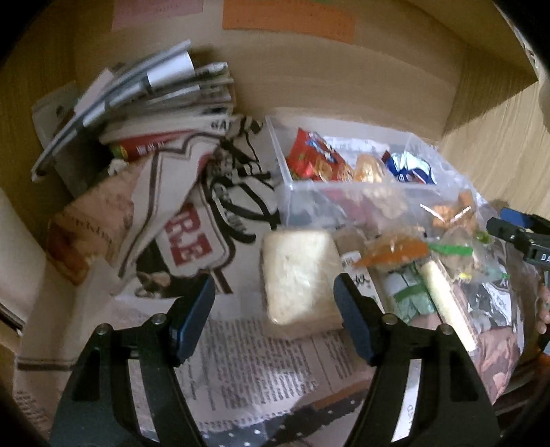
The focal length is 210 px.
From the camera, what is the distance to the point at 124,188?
0.178 meters

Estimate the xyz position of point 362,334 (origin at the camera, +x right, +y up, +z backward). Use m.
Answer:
(0.034, -0.044, -0.069)

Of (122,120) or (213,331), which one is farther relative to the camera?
(122,120)

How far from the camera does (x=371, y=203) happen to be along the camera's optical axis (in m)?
0.171

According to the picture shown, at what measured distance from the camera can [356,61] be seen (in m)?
0.258

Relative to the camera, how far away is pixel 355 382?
0.106m

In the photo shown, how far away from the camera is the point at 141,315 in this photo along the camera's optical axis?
0.419 feet

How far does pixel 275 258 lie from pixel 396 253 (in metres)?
0.081

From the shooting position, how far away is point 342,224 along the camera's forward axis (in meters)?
0.188

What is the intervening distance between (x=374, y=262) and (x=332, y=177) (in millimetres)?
100

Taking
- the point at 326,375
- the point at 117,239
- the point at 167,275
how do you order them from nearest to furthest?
1. the point at 326,375
2. the point at 167,275
3. the point at 117,239

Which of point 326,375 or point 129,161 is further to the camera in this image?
point 129,161

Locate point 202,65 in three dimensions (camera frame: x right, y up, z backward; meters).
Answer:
(-0.105, 0.228, -0.233)

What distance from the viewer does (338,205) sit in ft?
0.545

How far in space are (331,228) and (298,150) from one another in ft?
0.272

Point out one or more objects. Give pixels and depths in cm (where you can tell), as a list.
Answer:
- red snack pack (315, 159): 19.4 cm
- blue-and-white pack (410, 169): 22.3 cm
- orange sheet (287, 19)
- clear plastic bin (329, 192)
- wrapped sandwich (300, 280): 12.9 cm

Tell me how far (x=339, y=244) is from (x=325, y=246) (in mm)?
16

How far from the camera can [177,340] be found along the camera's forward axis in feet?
0.205
